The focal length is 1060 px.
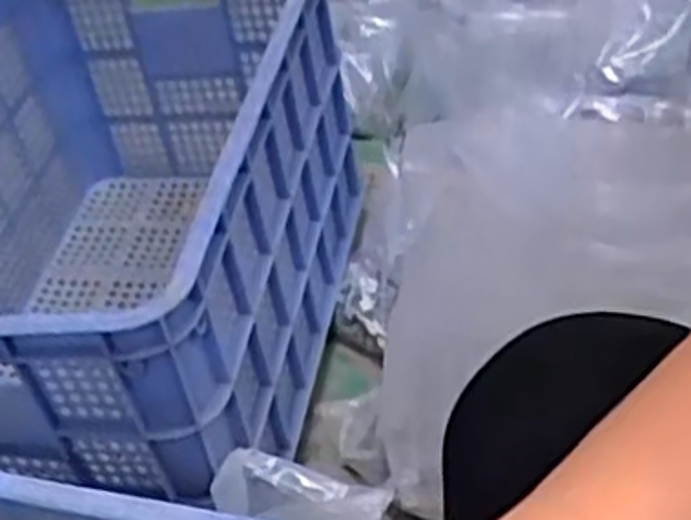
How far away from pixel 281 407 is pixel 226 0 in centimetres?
42.4

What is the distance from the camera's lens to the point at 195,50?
1110 millimetres

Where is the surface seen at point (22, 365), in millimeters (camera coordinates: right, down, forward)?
(-214, 70, 689)

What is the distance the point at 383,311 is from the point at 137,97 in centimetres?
36.2

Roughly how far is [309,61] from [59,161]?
13.47 inches

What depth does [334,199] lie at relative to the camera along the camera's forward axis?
1.068m

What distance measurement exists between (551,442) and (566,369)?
1.29 inches

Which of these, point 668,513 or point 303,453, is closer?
point 668,513

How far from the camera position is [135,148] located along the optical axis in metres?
1.181

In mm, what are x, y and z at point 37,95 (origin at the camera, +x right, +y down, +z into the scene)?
(-322, -171, 1107)

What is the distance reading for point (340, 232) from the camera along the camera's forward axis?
1.086 metres

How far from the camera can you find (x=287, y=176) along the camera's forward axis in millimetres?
900

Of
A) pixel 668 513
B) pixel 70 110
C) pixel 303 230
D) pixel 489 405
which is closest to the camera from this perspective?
pixel 668 513

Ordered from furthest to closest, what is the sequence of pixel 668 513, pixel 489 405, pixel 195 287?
pixel 195 287 → pixel 489 405 → pixel 668 513

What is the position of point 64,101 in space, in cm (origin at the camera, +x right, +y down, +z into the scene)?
(-29.9, -16.9, 112.9)

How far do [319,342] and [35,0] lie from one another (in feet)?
1.436

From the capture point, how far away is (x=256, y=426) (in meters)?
0.801

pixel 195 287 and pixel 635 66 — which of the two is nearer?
pixel 195 287

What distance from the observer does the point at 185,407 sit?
71.1 cm

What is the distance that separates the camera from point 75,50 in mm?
1102

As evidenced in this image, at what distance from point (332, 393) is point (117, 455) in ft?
0.979

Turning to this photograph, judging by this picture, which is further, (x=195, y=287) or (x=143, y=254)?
(x=143, y=254)

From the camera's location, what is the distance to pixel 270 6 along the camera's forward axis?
1.066m
